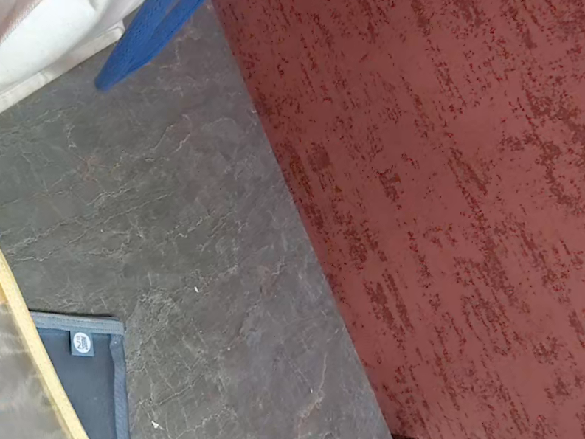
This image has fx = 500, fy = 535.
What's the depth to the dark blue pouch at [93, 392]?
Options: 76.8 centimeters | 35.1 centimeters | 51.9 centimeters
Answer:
35.1 centimeters
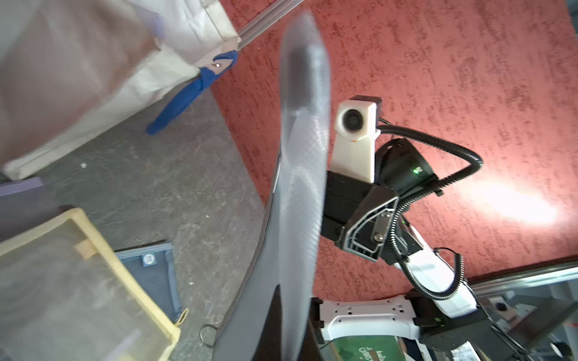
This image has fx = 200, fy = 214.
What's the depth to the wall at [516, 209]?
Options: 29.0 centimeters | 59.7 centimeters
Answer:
59.7 centimeters
